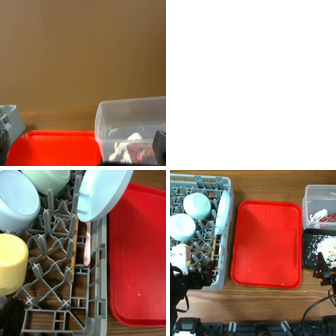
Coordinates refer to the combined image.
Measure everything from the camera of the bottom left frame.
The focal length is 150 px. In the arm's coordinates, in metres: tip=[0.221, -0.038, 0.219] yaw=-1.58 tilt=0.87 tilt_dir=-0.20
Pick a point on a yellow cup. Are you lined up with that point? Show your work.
Yellow cup: at (1, 263)
Spot straight below the gripper: (70, 312)
Offset right in the picture ≈ -0.103 m
Offset up in the picture ≈ 0.055 m
Picture right, in the arm's axes = (cos(yaw), sin(yaw)) = (cos(-1.58), sin(-1.58)) = (-0.009, -1.000)
Picture up, in the arm's axes = (-sin(yaw), cos(yaw)) = (1.000, -0.009)
Move = offset right × picture right + offset up × picture up = -0.103 × (-0.009, -1.000) + 0.055 × (1.000, -0.009) = (0.056, 0.103) m
Target = tip + move = (0.221, -0.038) + (0.056, 0.103) = (0.277, 0.065) m
Distance to move = √(0.056² + 0.103²) = 0.117 m
Lined up (within 0.02 m)? 0.117 ≥ 0.02, so no
